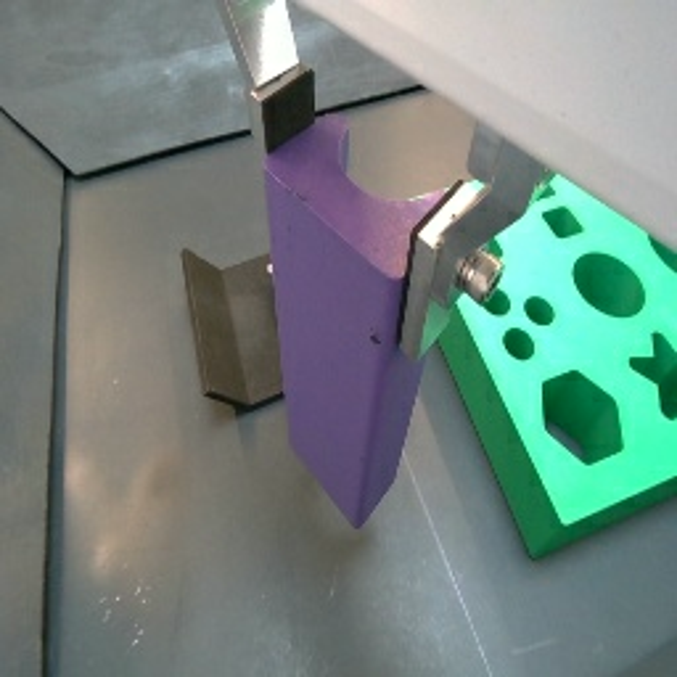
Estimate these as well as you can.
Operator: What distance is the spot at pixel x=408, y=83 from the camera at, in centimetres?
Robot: ~54.2 cm.
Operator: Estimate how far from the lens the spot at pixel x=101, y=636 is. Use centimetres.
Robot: ~25.4 cm.
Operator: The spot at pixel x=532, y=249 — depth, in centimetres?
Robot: ~33.4 cm.
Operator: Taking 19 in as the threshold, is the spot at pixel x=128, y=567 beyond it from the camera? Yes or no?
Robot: No.
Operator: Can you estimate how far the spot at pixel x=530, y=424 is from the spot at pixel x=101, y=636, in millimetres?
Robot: ~287 mm.
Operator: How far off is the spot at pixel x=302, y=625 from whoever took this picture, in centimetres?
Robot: ~25.5 cm.
